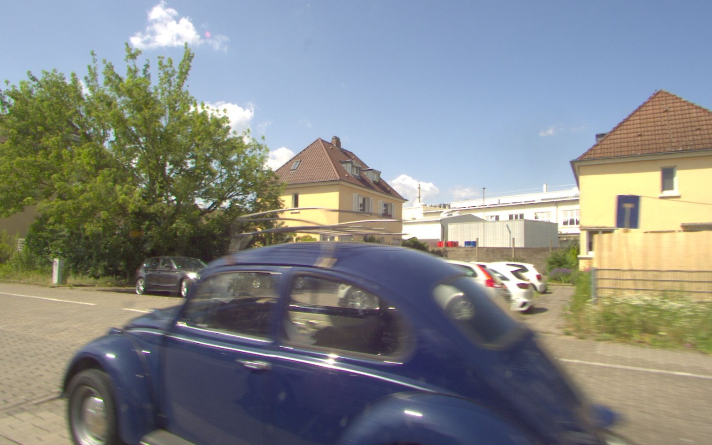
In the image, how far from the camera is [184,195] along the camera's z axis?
1674 cm

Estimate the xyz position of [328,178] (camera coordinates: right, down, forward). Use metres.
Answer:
(-2.01, -3.05, 31.39)

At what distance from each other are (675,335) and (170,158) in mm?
18784

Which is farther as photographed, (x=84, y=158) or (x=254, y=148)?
(x=254, y=148)

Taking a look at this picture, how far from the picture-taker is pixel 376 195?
118 ft

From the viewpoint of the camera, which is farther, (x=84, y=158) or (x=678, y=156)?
(x=678, y=156)

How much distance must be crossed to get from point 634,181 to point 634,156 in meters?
1.21

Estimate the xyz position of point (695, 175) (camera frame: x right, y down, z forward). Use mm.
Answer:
(16132, -2122, 21131)

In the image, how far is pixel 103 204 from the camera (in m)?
15.7

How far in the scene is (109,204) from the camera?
1499 centimetres

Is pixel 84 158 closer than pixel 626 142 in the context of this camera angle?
Yes

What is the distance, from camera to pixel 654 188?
2185cm

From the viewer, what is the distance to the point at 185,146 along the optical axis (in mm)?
18711

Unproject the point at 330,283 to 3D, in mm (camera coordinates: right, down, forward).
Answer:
(-135, 300, 2212)

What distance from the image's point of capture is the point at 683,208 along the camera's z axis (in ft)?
69.8

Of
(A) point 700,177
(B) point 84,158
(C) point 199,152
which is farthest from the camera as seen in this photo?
(A) point 700,177

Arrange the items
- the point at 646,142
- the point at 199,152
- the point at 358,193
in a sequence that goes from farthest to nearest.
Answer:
the point at 358,193 → the point at 646,142 → the point at 199,152

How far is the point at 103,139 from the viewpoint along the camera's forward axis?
62.9ft

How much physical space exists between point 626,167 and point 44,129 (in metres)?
26.7

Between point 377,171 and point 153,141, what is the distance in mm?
22819

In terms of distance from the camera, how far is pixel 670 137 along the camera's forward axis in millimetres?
22234

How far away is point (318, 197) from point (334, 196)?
136 centimetres

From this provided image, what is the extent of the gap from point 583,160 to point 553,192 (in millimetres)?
58316
